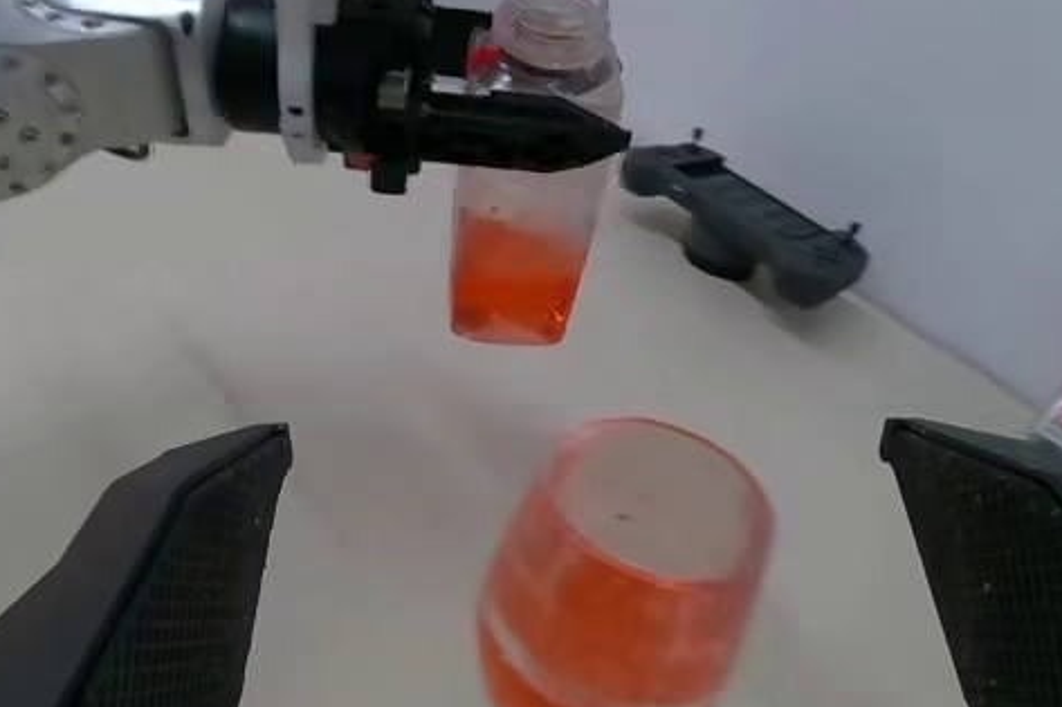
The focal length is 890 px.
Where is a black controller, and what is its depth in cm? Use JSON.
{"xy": [746, 225], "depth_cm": 64.7}
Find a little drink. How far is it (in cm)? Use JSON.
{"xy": [517, 279], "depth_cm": 34.2}
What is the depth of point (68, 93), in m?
0.274
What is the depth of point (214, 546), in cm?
8.0
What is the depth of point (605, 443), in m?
0.218
